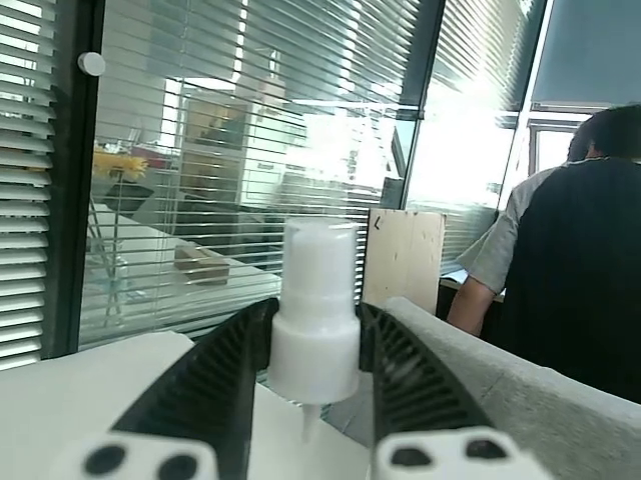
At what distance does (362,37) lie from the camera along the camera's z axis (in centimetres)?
117.5

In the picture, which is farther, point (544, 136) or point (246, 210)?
point (544, 136)

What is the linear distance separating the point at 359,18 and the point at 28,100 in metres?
0.82

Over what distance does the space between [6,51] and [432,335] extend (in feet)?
2.09

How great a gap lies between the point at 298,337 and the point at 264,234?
927 millimetres

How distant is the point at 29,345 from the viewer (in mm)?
656

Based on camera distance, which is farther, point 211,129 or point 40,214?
point 211,129

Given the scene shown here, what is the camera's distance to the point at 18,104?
590 millimetres

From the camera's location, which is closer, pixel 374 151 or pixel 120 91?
pixel 120 91

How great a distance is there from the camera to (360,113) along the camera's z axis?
4.039ft

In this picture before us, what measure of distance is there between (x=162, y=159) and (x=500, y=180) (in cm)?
177.8

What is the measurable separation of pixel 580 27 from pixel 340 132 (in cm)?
148.3

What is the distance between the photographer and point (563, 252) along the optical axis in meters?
0.92

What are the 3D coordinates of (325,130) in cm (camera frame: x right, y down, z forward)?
(-1.1, -27.6, 113.6)

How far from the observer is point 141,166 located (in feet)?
2.55

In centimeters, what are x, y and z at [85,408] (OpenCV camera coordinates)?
(-30.7, 21.3, 57.1)

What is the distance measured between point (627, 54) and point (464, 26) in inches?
31.51

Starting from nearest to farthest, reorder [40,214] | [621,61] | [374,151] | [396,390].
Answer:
[396,390], [40,214], [374,151], [621,61]

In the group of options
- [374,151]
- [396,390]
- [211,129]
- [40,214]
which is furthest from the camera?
[374,151]

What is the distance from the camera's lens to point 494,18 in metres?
1.76

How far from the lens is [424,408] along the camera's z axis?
8.8 centimetres

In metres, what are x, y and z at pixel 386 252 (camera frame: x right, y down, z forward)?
(0.170, 0.037, 1.353)

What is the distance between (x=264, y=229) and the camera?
103.2 centimetres
